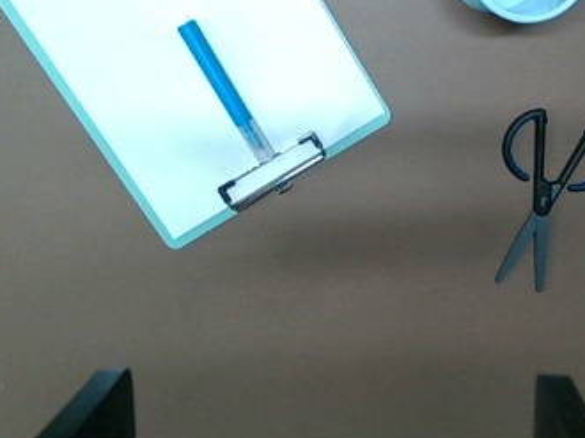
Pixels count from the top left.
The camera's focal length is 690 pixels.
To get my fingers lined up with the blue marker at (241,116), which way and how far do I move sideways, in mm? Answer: Looks like 102 mm to the left.
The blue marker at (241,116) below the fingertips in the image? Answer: No.
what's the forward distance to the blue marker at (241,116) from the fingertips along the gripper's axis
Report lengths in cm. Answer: Roughly 40.3 cm ahead of the tips.
